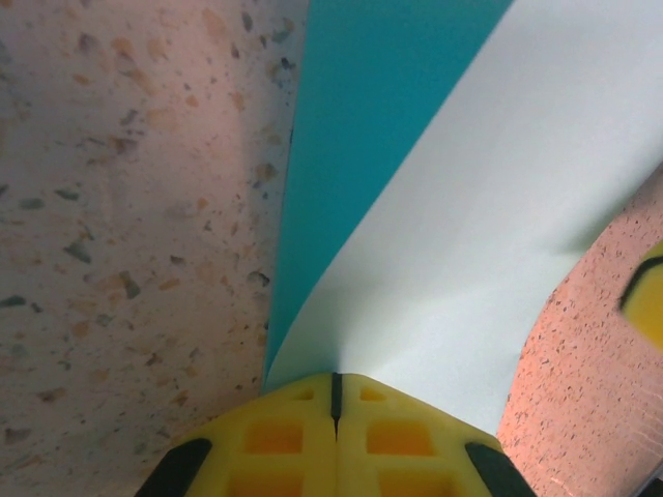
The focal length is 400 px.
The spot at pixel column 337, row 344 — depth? Roughly 8.8cm from the viewpoint.
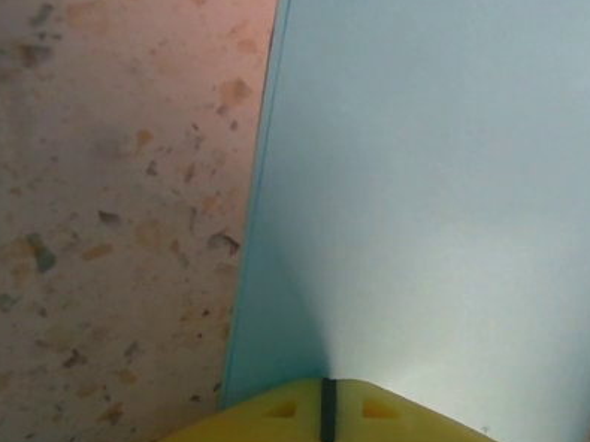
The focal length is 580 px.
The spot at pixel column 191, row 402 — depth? Roughly 8.3cm from the viewpoint.
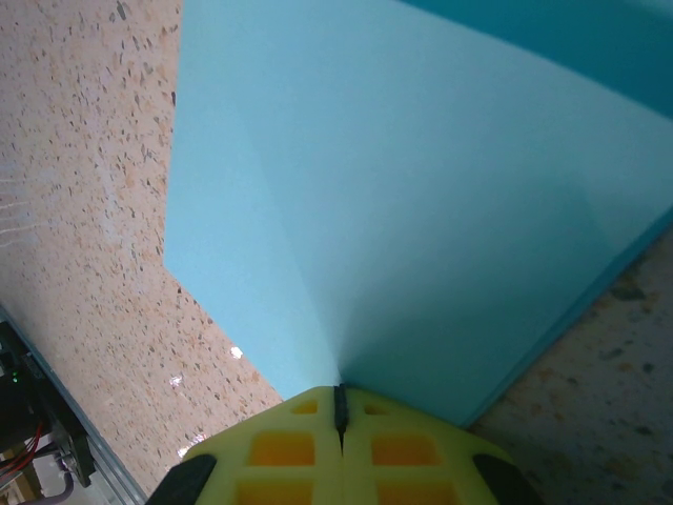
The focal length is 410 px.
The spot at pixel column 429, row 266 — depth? Roughly 6.7cm from the viewpoint.
